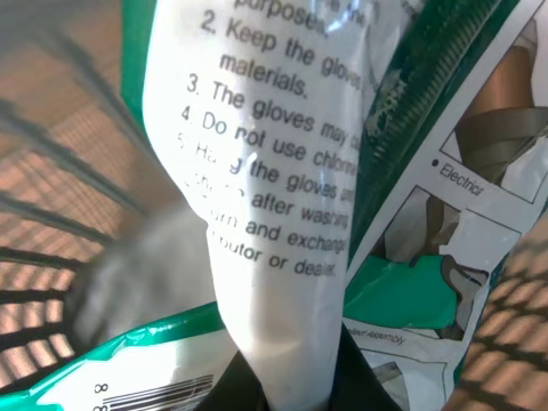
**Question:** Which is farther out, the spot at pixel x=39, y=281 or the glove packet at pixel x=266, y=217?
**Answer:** My answer is the spot at pixel x=39, y=281.

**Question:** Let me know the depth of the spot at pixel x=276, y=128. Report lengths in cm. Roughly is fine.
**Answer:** Somewhere near 6 cm.

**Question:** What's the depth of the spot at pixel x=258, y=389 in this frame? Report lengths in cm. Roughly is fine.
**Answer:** About 6 cm from the camera.

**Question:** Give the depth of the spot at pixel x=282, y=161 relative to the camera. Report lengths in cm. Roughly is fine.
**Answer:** Looks like 6 cm.

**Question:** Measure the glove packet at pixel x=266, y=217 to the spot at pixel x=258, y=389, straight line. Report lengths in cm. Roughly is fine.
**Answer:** Looks like 3 cm.

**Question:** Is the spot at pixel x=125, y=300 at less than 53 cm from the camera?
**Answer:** yes

